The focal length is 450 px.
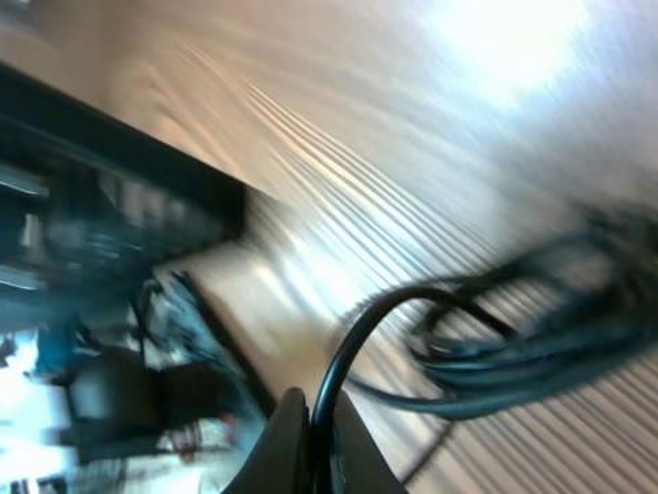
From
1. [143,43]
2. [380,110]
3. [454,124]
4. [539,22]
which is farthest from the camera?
[143,43]

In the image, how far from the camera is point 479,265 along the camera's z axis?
0.259 meters

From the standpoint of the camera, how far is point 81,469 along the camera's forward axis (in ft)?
1.021

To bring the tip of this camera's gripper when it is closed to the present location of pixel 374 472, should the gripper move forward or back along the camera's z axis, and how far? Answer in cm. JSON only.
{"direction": "back", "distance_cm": 3.5}

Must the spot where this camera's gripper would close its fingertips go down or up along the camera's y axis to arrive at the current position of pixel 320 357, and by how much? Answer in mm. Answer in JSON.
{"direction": "down", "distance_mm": 56}

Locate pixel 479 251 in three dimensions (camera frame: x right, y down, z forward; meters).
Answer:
(0.086, 0.003, 0.258)

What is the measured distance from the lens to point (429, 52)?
277 mm

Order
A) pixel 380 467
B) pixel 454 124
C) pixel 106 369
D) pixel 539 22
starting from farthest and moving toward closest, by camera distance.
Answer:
pixel 106 369
pixel 454 124
pixel 539 22
pixel 380 467

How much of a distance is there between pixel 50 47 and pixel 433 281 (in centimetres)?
68.8

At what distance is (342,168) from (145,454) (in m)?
0.267

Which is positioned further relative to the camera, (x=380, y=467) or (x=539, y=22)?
(x=539, y=22)

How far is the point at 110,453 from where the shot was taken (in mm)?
316

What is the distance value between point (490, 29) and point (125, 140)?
220 millimetres

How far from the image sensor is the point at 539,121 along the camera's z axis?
230 millimetres

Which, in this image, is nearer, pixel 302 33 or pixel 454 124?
pixel 454 124

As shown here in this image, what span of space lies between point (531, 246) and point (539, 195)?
27mm

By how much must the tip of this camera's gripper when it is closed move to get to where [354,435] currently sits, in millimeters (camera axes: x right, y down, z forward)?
(6, -5, -25)

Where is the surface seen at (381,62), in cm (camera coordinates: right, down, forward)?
(3.6, -12.6, 30.5)

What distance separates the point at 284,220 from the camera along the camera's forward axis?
0.393m

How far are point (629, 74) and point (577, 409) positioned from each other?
6.30 inches

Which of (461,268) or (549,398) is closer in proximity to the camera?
(549,398)

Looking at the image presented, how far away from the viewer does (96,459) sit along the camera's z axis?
31.0 cm

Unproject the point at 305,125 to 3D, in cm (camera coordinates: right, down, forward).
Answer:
(-2.0, -10.0, 36.6)

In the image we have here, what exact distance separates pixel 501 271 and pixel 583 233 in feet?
0.153

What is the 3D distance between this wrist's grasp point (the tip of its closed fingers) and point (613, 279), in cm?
17.6

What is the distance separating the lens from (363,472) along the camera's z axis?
0.060 m

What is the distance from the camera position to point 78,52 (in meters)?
0.675
